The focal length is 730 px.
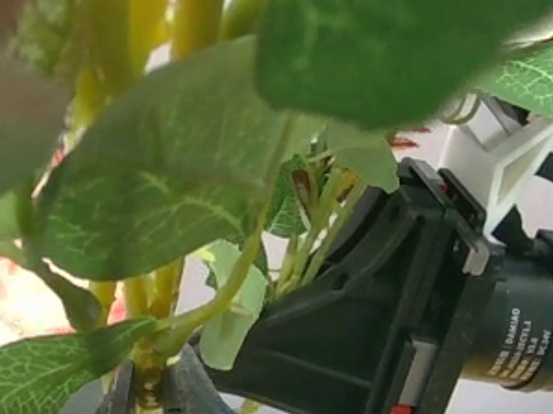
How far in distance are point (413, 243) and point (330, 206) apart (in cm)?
3.3

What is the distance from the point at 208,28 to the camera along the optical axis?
82 mm

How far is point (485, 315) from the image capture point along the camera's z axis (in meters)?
0.280

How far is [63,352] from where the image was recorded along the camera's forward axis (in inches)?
3.79

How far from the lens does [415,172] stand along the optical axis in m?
0.288

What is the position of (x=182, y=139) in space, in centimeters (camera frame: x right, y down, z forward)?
(-1.1, -0.7, 8.1)

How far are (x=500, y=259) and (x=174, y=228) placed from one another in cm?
20.1

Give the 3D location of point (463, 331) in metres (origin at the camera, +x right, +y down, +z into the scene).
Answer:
(0.067, 0.046, 0.274)

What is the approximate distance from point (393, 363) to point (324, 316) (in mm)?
31

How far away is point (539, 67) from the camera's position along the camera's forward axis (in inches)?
8.13

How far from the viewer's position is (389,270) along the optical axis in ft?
0.912

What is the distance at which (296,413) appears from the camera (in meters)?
0.299

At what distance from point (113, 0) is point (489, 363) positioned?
0.808 ft

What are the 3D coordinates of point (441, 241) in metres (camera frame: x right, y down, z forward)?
(0.057, 0.013, 0.269)

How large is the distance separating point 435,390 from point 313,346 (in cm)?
4.8

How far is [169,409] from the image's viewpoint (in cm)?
10.5

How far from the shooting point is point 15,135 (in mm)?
64
